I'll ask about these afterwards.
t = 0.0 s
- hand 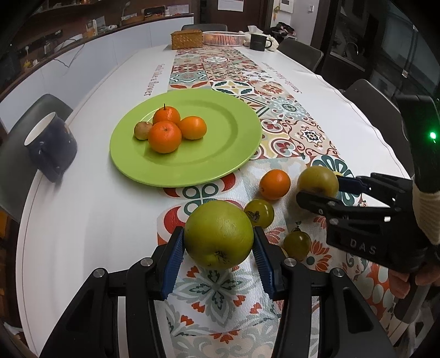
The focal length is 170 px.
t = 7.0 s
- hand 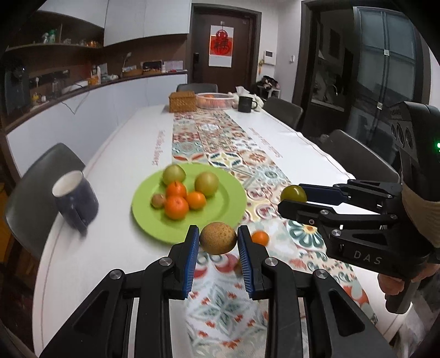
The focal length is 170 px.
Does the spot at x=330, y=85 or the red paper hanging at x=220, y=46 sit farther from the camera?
the spot at x=330, y=85
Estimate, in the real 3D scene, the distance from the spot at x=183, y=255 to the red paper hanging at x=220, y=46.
264cm
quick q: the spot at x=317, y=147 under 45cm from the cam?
no
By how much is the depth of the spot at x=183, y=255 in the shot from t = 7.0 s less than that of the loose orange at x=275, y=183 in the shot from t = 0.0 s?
8cm
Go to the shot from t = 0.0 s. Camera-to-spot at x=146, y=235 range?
16cm
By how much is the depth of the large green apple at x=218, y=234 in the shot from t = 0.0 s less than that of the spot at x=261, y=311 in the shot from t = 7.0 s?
8cm
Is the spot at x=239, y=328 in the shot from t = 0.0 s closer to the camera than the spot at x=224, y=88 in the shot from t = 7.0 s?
yes
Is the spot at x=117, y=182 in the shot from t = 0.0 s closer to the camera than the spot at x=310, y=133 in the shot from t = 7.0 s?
yes
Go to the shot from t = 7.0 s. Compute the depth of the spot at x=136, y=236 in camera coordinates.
26cm
